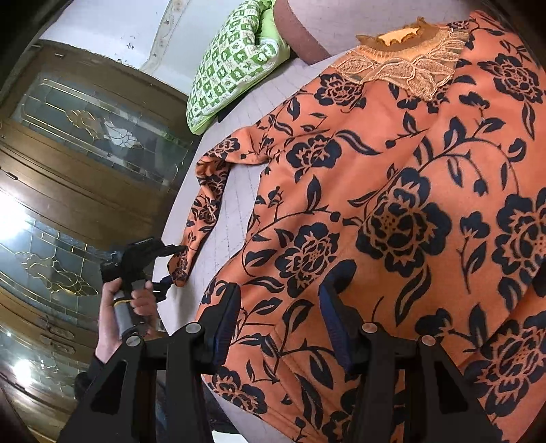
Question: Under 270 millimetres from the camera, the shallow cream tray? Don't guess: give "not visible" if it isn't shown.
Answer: not visible

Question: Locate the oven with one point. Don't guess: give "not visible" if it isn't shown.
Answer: not visible

